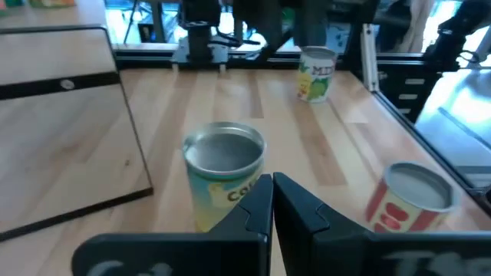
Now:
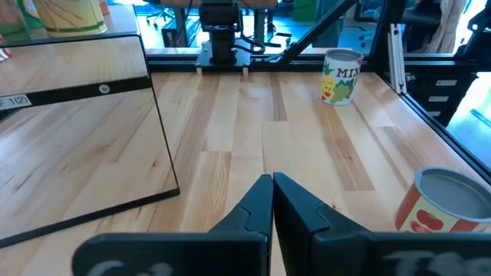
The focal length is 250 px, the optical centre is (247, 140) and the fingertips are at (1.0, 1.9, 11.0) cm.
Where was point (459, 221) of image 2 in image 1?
[422, 212]
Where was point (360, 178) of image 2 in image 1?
[334, 173]
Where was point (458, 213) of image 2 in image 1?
[421, 204]
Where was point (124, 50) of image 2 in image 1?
[89, 44]
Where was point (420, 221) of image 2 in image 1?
[388, 213]
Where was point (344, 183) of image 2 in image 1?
[318, 179]
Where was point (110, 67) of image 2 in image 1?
[72, 61]
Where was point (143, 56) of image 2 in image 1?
[109, 50]
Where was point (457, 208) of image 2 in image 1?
[420, 199]
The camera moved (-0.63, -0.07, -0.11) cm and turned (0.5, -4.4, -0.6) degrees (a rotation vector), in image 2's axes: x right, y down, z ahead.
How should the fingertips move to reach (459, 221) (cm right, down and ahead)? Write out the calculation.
In image 1: (422, 212)
Lens distortion: small
Without the rotation = (422, 212) rotated by (-0.5, 4.4, 0.6) degrees = (452, 221)
Parallax in x = 452 - 459 = -7 px, too small to triangulate
Depth ≈ 19.7 cm
Right of the camera ≈ 16.9 cm
Down from the camera ≈ 6.5 cm
From the fingertips = (right, down, depth) - fingertips = (16.9, 6.5, 19.7) - (1.0, 1.9, 11.0) = (15.9, 4.6, 8.7) cm
Between the fingers? no
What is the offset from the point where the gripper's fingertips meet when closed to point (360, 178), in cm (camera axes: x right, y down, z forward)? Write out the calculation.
In image 1: (334, 173)
Lens distortion: small
Without the rotation = (334, 173) rotated by (-0.5, 4.4, 0.6) degrees = (356, 177)
Parallax in x = 356 - 360 = -4 px, too small to triangulate
Depth ≈ 30.9 cm
Right of the camera = (x - centre x) × depth / focal length = (360 - 247) × 30.9 / 250 = 14.0 cm
Down from the camera = (y - centre y) × depth / focal length = (178 - 140) × 30.9 / 250 = 4.7 cm
From the fingertips = (right, down, depth) - fingertips = (14.0, 4.7, 30.9) - (1.0, 1.9, 11.0) = (13.0, 2.8, 19.9) cm
Between the fingers? no
